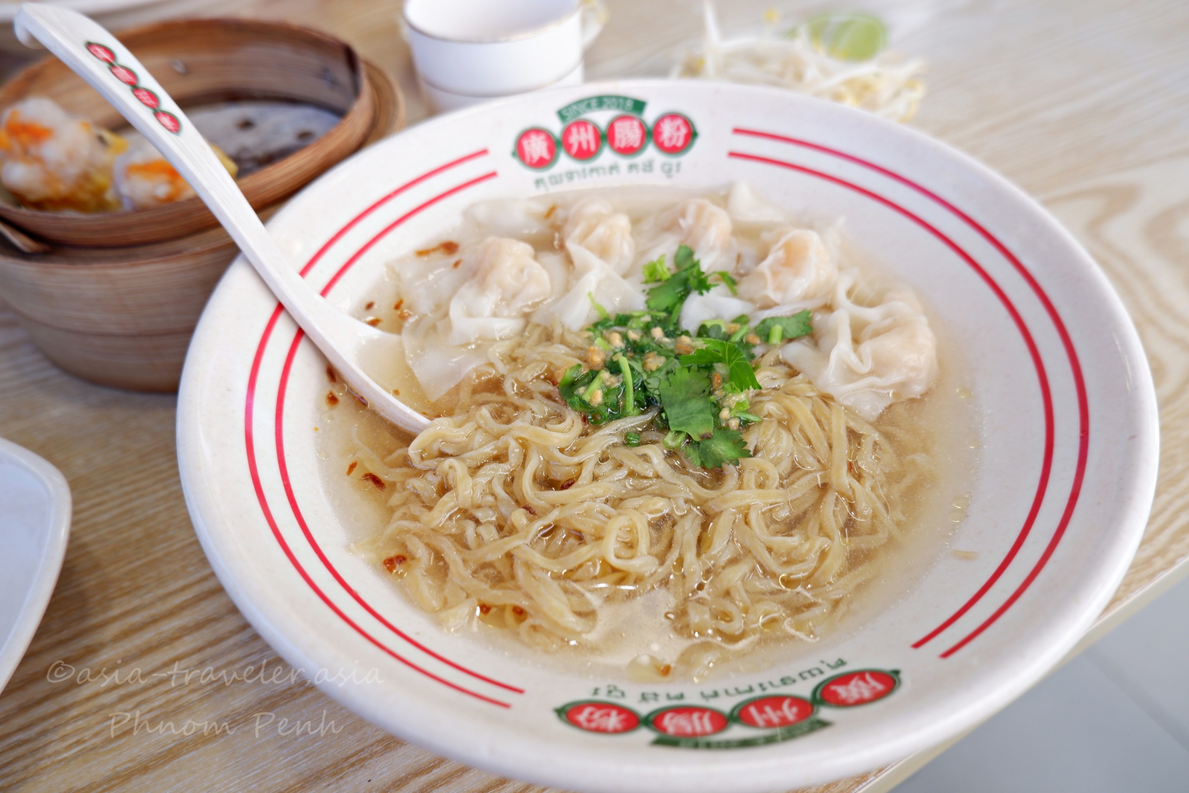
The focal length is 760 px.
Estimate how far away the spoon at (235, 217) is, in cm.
21.3
